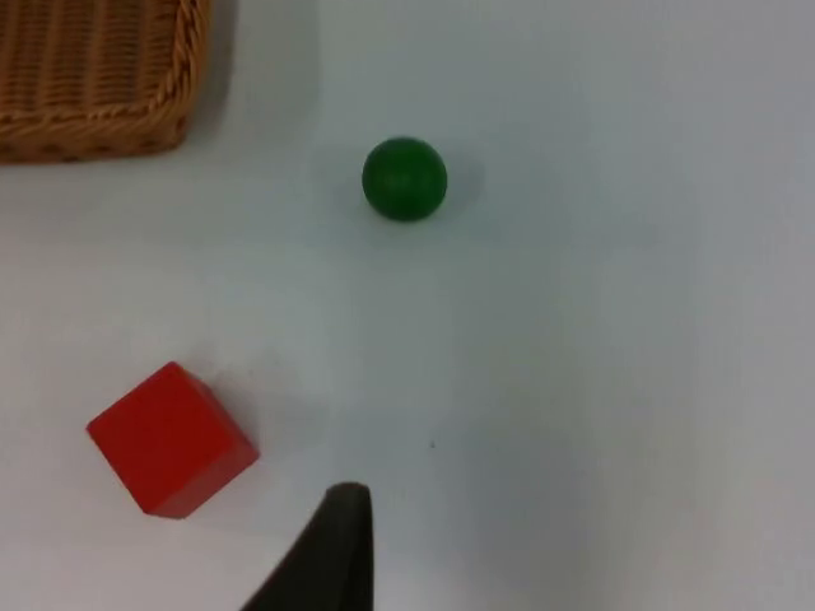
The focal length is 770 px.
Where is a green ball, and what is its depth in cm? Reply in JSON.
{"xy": [405, 172], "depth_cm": 38.5}
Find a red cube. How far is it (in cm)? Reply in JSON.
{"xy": [168, 438], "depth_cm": 33.4}
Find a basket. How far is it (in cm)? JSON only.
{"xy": [99, 75], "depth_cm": 42.8}
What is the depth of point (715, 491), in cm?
36.8
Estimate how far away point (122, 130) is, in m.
0.364
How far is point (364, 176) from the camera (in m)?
0.398
